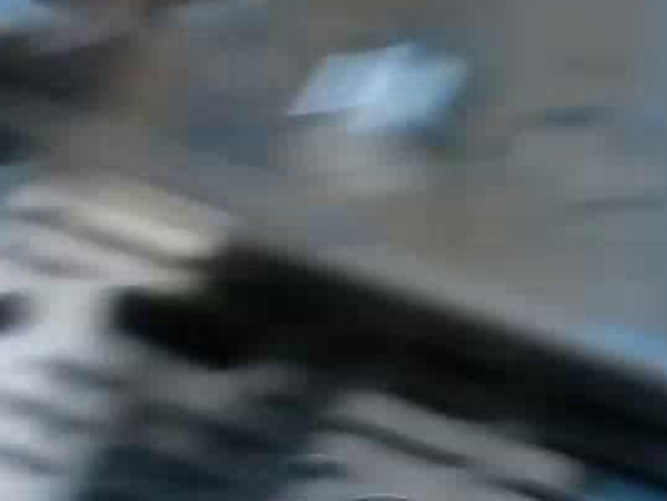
Depth of the point at [278, 187] from the viewer? 0.272 m
Need depth of the point at [363, 383] from the camera. 0.453 m
Tell me how far it is between the point at [278, 187] and the point at [182, 412]. 0.197 m
What depth would a depth sensor at the camera report for the point at [219, 462]? 0.443 m
